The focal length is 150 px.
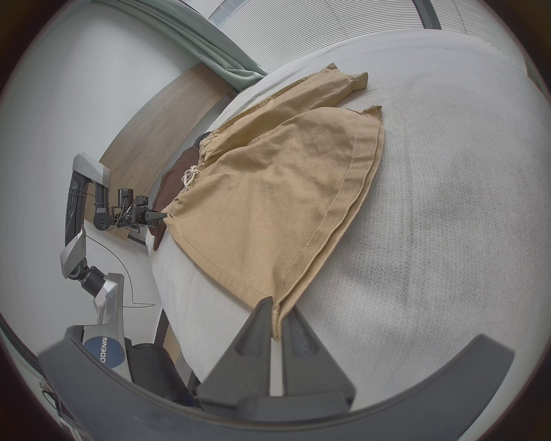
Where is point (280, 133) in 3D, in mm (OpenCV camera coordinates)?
(8, -116, 183)

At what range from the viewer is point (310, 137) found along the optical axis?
0.498 ft

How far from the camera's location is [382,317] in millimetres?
65

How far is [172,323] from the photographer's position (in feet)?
0.640

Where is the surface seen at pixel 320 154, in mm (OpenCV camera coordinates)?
(46, -67, 138)

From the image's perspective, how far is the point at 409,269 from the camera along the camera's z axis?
6.7 centimetres

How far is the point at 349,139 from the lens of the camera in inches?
4.66

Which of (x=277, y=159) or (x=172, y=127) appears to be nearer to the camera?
(x=277, y=159)

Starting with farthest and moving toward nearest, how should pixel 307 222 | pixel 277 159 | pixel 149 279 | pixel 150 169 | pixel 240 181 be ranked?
1. pixel 149 279
2. pixel 150 169
3. pixel 240 181
4. pixel 277 159
5. pixel 307 222

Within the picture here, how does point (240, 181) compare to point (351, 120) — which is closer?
point (351, 120)

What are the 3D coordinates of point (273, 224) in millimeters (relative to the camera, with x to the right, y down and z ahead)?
(-2, 4, 137)

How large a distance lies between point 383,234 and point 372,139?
0.083 m

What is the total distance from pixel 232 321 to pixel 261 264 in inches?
2.72

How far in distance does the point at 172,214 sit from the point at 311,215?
35.4 centimetres

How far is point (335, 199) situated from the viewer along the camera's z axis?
107 millimetres

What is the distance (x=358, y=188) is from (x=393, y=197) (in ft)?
0.091

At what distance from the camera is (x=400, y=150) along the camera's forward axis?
0.317ft

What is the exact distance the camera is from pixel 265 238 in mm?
135

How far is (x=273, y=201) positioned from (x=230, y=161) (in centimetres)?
13.7

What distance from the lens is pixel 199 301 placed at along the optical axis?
17.0 centimetres

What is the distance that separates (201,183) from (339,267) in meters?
0.287

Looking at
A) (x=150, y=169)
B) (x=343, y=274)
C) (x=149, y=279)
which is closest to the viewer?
(x=343, y=274)

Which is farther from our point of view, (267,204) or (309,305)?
(267,204)
